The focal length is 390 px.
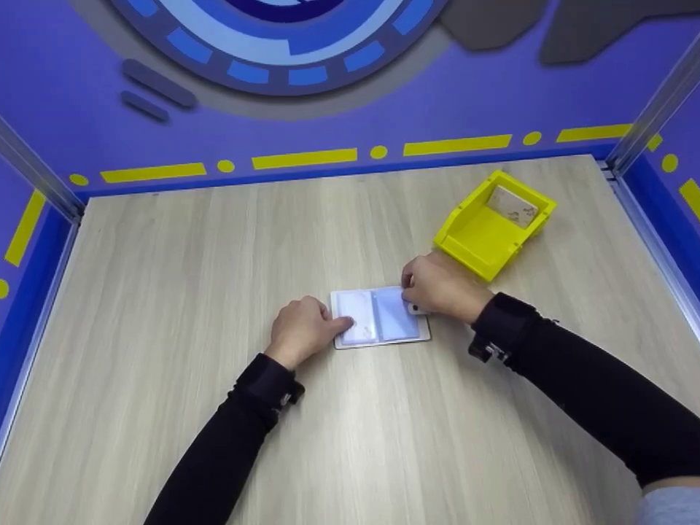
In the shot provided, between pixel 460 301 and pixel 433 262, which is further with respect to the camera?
pixel 433 262

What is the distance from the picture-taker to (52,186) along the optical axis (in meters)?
0.770

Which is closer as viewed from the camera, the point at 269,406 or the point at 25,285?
the point at 269,406

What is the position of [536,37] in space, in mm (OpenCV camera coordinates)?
(294, -357, 623)

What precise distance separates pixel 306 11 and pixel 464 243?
455 millimetres

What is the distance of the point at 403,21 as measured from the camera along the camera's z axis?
23.01 inches

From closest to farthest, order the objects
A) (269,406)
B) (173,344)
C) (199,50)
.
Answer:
(269,406)
(199,50)
(173,344)

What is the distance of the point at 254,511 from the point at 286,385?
0.610 ft

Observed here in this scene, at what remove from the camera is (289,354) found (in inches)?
20.83

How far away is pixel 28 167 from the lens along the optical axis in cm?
71.6

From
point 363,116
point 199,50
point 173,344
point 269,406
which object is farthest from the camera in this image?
point 363,116

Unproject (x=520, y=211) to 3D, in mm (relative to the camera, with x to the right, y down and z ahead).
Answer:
(323, -98, 753)

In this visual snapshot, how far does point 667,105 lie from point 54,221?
1244 millimetres

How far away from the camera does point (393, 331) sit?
656 mm

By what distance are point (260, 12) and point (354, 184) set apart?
37.0cm

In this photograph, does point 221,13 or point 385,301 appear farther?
point 385,301

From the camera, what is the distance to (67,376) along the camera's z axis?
629 mm

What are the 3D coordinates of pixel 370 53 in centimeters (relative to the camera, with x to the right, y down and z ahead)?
(3.4, -33.9, 62.1)

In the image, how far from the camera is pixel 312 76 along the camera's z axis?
0.643 meters

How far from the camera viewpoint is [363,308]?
676 millimetres

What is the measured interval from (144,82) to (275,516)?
2.288 feet

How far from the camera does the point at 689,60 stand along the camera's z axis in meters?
0.680

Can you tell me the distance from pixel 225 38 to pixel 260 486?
66.8 centimetres
